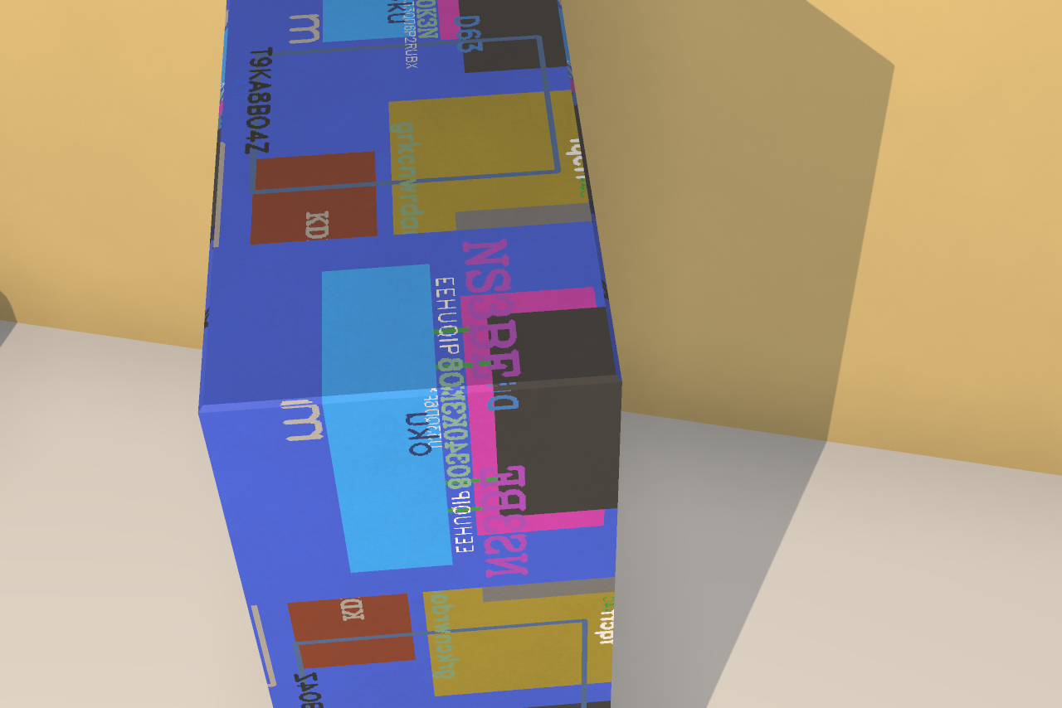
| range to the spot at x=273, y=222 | 271 millimeters |
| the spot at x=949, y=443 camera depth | 488 millimeters |
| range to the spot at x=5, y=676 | 448 millimeters |
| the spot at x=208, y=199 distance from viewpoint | 477 millimeters |
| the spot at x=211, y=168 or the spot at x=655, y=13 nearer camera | the spot at x=655, y=13 |
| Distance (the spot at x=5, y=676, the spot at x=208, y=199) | 144 millimeters |
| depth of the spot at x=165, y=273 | 504 millimeters |
